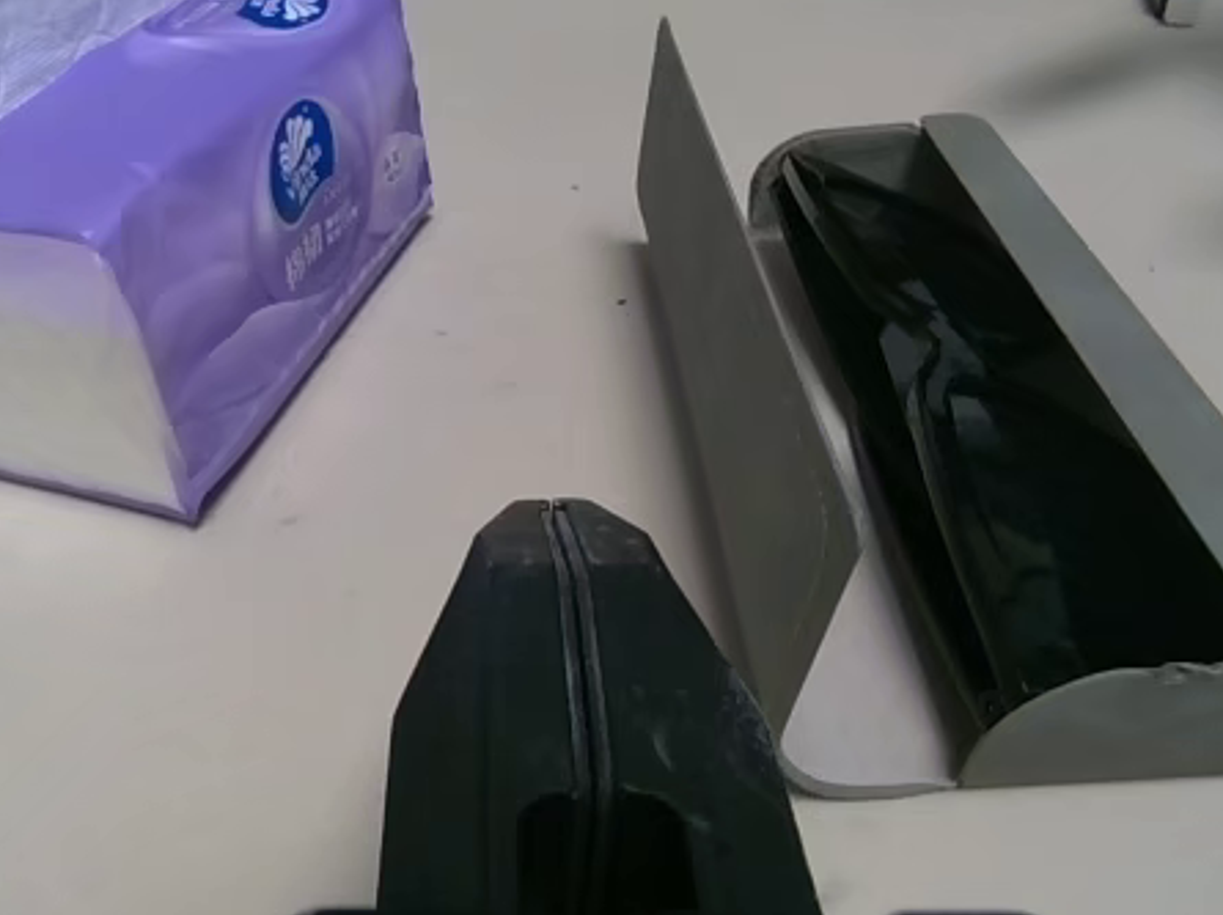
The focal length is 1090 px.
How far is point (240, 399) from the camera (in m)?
0.208
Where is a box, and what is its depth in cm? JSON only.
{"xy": [78, 303], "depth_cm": 17.8}
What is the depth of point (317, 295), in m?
0.230
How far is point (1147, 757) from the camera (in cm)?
14.6
